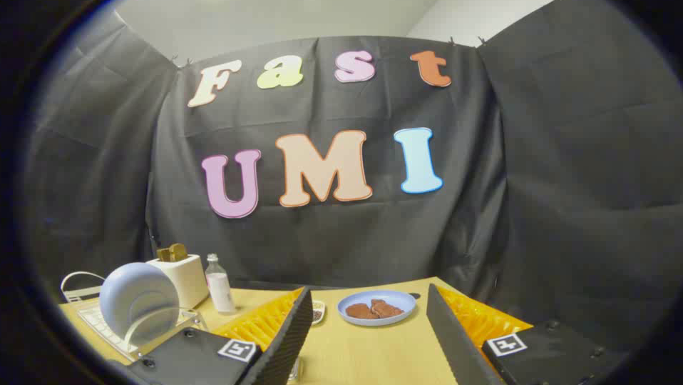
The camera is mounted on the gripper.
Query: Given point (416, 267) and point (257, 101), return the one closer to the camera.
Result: Point (416, 267).
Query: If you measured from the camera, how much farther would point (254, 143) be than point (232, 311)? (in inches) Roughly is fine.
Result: 17in.
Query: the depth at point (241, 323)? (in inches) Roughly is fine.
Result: 4in.
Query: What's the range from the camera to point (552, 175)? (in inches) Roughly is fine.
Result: 23in.
